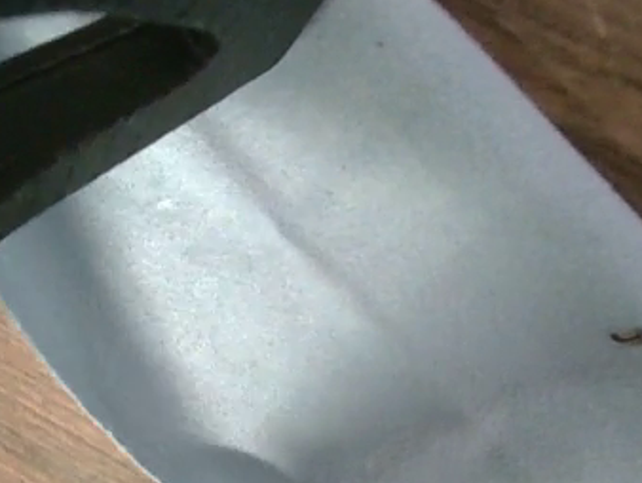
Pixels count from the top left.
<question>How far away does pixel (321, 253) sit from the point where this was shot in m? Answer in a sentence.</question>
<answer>Pixel (321, 253) lies at roughly 0.088 m from the camera.</answer>
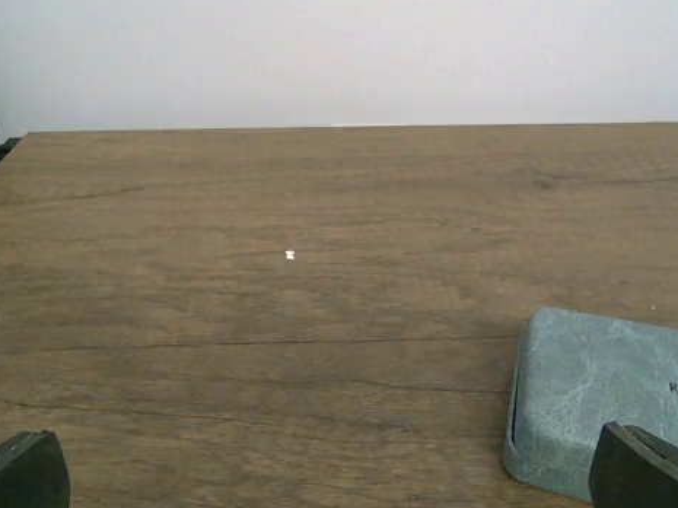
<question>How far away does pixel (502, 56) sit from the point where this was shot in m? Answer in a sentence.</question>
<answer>Pixel (502, 56) lies at roughly 0.451 m from the camera.</answer>
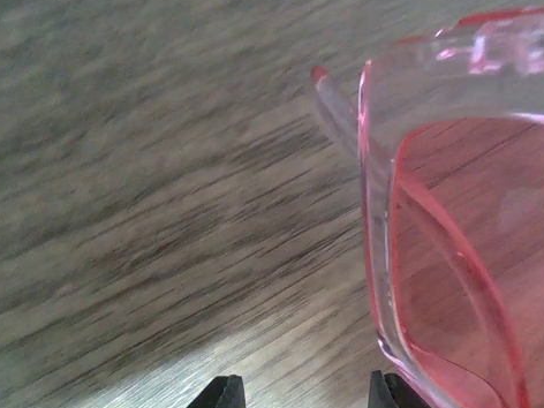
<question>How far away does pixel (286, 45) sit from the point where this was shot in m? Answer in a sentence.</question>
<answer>Pixel (286, 45) lies at roughly 0.109 m from the camera.</answer>
